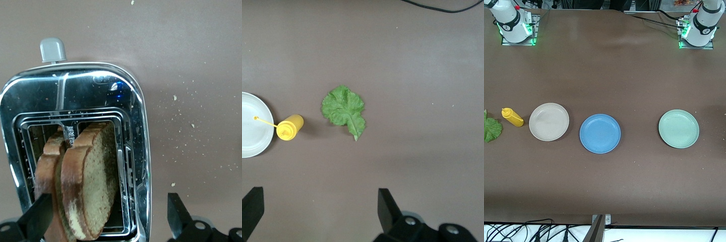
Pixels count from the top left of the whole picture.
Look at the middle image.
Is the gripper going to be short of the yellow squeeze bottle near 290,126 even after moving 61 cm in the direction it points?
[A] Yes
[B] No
B
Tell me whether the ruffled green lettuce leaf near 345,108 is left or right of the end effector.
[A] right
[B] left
A
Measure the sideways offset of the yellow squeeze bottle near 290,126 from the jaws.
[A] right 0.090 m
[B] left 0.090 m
B
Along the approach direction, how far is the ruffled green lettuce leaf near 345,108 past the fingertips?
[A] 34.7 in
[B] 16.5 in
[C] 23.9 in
B
